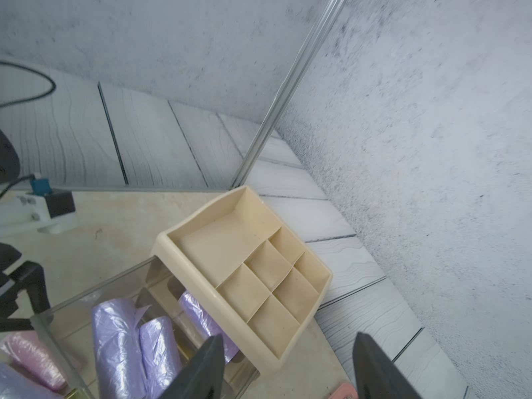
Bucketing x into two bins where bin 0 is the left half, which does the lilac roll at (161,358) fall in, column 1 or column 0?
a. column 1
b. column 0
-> b
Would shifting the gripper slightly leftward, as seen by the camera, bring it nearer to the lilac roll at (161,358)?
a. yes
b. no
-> a
